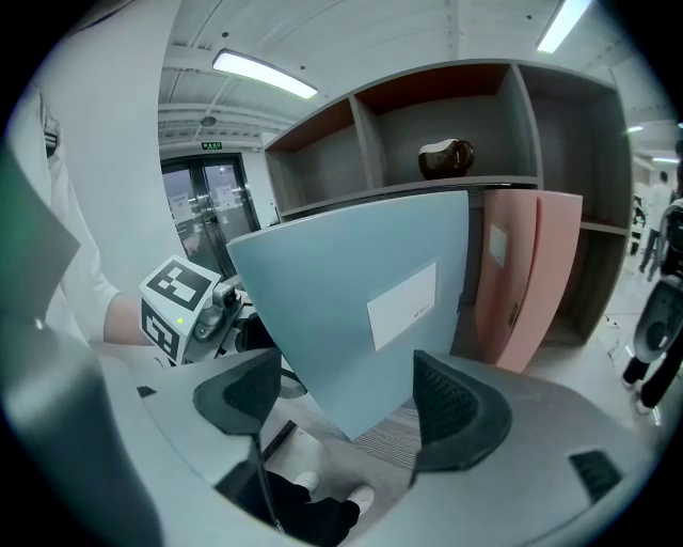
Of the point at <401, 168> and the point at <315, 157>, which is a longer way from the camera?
point at <315, 157>

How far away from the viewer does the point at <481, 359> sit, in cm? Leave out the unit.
23.4

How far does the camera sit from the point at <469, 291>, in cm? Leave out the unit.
38.3

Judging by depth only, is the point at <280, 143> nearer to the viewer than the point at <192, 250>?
yes

